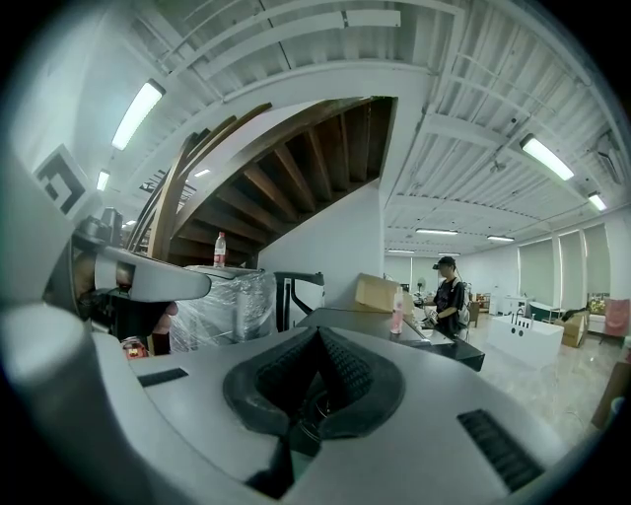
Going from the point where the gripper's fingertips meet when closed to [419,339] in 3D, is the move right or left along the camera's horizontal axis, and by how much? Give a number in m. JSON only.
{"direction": "right", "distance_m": 0.428}

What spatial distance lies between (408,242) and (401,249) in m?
0.318

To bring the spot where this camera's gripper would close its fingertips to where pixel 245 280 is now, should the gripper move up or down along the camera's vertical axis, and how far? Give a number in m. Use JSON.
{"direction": "down", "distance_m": 0.089}

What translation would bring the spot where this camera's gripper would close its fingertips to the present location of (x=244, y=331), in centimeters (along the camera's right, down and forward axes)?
(-40.0, 36.5, 59.7)

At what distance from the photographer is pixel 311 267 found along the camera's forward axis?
2.007 meters

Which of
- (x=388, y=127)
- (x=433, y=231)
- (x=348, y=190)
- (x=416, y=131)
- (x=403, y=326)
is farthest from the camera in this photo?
(x=433, y=231)

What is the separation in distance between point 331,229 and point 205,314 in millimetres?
1712

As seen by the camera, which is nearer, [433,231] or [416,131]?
[416,131]

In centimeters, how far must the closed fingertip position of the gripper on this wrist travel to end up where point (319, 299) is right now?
153.0

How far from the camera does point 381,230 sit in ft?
6.430

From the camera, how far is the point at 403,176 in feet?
5.392

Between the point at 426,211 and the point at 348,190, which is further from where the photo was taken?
the point at 426,211

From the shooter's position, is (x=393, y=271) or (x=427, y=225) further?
(x=393, y=271)

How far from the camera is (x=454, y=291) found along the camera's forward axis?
1303mm

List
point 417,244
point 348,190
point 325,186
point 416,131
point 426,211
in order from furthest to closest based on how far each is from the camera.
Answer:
point 417,244 → point 426,211 → point 348,190 → point 325,186 → point 416,131

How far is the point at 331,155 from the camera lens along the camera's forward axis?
4.298ft

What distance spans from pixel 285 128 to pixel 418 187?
2.385m

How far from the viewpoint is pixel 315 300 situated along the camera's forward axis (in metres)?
1.521

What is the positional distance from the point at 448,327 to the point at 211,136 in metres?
3.061

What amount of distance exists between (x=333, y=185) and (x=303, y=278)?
1285mm

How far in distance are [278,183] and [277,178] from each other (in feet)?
0.343

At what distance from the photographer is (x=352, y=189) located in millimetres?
1965

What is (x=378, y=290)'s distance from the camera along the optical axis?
1339mm

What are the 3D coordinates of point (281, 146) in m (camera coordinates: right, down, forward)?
(-0.285, -0.818, 0.962)

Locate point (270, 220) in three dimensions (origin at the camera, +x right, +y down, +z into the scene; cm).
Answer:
(-59.6, -42.0, 175.1)

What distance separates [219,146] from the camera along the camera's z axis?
100.9 cm

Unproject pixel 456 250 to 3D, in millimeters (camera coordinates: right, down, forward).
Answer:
(4465, -151, 3810)
